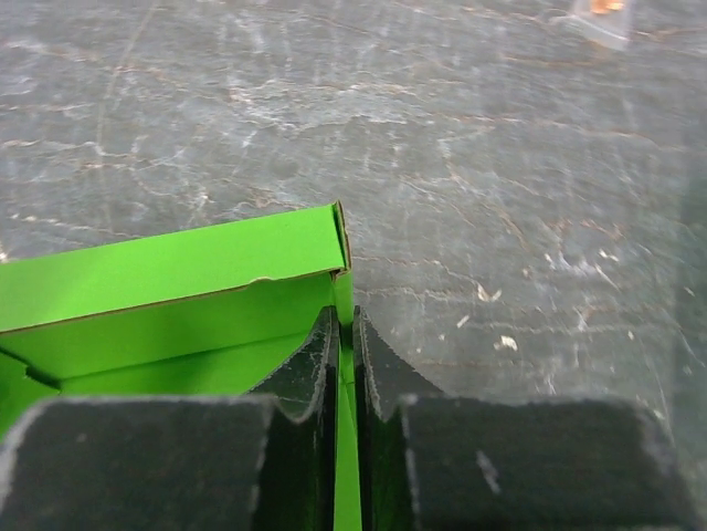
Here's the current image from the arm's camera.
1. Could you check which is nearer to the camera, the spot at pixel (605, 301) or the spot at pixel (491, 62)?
The spot at pixel (605, 301)
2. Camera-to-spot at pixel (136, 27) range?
Around 9.6 in
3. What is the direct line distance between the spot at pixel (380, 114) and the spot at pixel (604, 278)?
Around 5.8 in
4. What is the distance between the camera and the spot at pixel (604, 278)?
Around 8.6 in
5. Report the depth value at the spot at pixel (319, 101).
Around 9.4 in
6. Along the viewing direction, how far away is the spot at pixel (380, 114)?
Around 9.4 in
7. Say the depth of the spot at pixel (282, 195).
Around 8.5 in
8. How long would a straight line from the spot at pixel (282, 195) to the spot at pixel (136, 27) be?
Around 5.4 in
